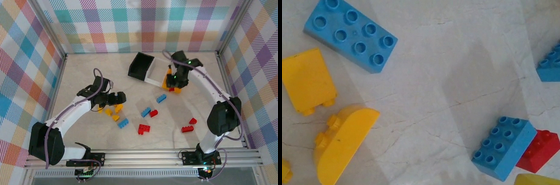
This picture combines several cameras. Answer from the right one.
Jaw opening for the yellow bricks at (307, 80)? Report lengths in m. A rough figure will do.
0.03
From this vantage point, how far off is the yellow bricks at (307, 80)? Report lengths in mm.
166
